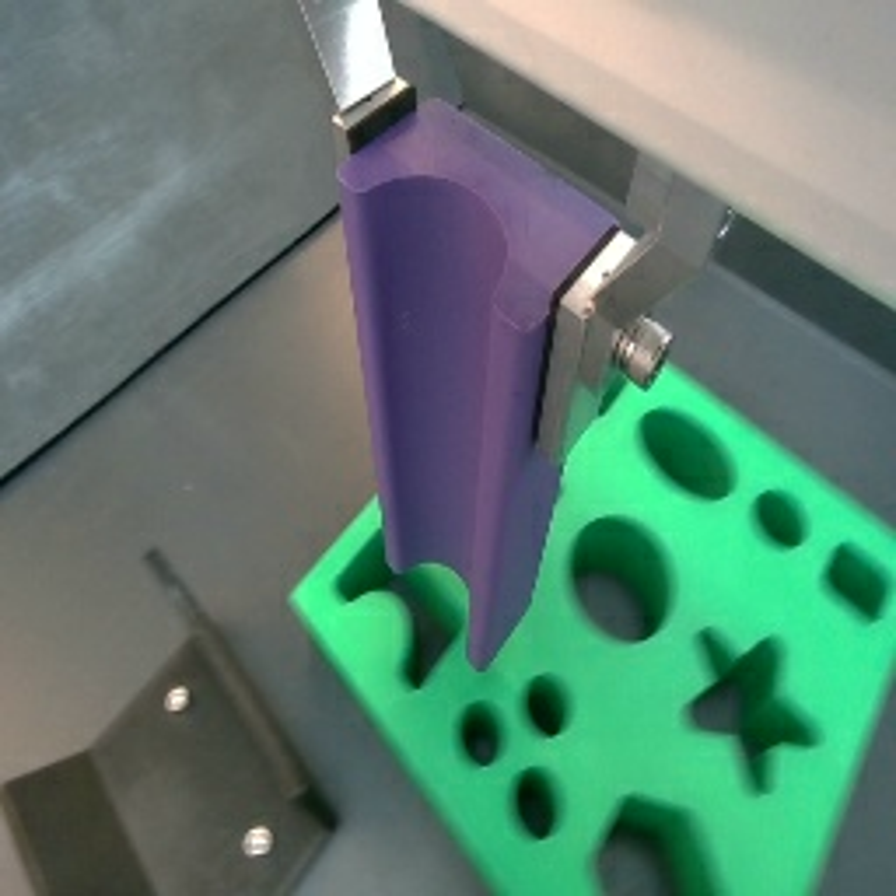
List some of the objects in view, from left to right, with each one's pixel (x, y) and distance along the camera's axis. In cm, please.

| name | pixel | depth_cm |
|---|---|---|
| black metal bracket | [194, 789] | 27.2 |
| green shape sorter board | [698, 670] | 24.6 |

